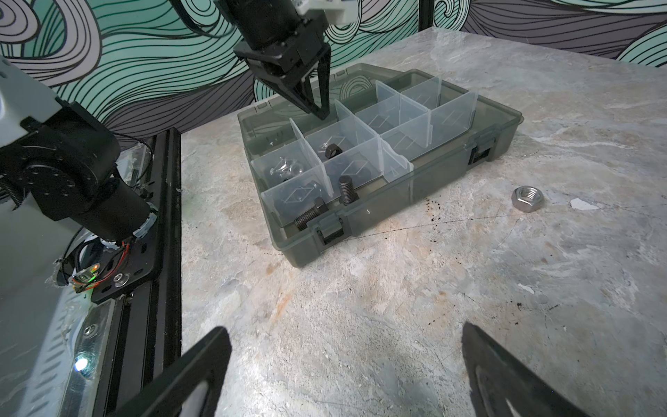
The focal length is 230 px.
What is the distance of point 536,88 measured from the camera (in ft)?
1.227

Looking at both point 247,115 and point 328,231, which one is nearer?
point 328,231

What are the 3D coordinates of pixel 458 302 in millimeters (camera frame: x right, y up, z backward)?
(97, -77, -197)

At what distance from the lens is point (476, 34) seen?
560mm

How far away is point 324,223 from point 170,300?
0.624ft

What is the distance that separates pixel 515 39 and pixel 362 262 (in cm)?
59.5

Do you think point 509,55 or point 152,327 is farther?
point 509,55

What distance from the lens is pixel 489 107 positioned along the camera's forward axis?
0.954 ft

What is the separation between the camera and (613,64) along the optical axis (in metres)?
0.377

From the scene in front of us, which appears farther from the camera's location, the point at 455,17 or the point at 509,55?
the point at 455,17

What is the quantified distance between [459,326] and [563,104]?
0.353 metres

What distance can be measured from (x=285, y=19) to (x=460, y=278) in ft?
0.890

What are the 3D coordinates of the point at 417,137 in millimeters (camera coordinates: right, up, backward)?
(94, 78, -294)

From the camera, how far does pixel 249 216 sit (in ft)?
1.023

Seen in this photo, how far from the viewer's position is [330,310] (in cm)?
21.3

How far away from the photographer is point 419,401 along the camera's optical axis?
0.162 meters

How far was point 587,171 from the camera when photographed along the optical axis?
0.839 feet
